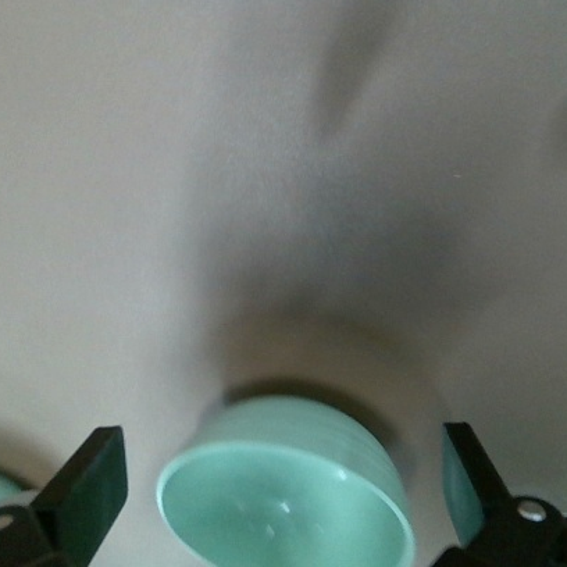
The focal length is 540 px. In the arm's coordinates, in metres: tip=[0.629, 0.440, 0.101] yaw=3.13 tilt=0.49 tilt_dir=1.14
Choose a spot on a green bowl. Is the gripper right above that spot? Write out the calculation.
Green bowl: pixel (282, 484)
Spot straight below the gripper: (341, 253)
Gap right in the image ≈ -0.027 m
Gap up in the image ≈ -0.143 m
Image right, in the arm's axes = (cos(yaw), sin(yaw)) = (cos(3.13), sin(3.13)) = (-1.000, 0.012)
Image up, in the arm's axes = (-sin(yaw), cos(yaw)) = (-0.012, -1.000)
Move = gap right · image right + gap up · image up = -0.027 · (-1.000, 0.012) + (-0.143) · (-0.012, -1.000) = (0.029, 0.143) m
Target = tip + move = (0.629, 0.440) + (0.029, 0.143) = (0.658, 0.583) m
Distance to move = √(0.029² + 0.143²) = 0.146 m
Lined up (within 0.02 m)? 0.146 ≥ 0.02, so no
